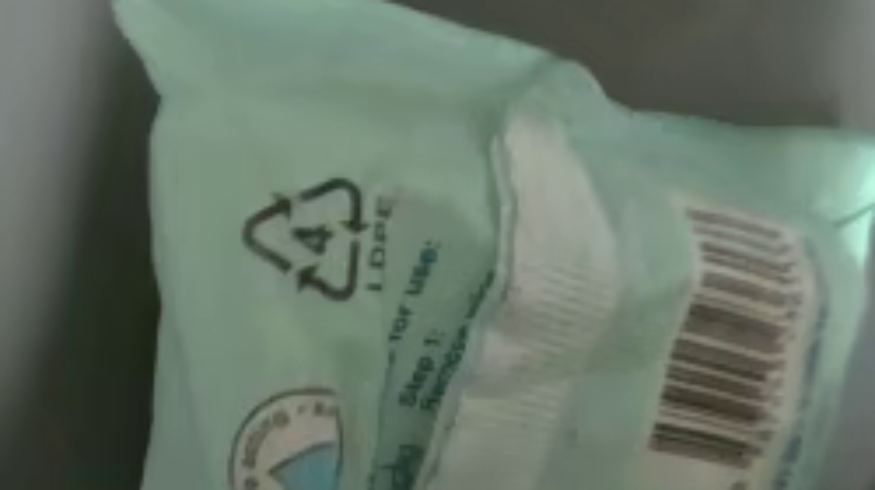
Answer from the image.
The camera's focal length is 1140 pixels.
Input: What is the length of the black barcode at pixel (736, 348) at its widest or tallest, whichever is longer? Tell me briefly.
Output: Looks like 2.4 cm.
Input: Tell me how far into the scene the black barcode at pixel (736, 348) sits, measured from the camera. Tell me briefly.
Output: The camera is 10.6 cm from the black barcode at pixel (736, 348).
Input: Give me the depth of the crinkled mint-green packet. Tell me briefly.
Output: Close to 9.9 cm.
